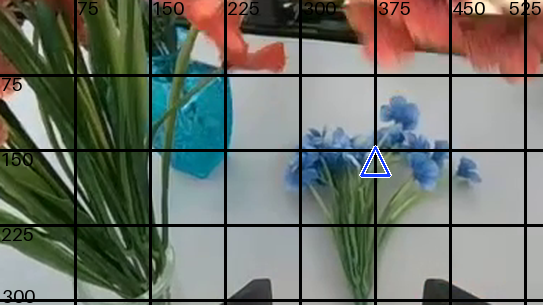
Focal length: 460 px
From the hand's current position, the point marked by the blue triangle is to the right.
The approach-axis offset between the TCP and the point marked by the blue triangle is 0.332m.
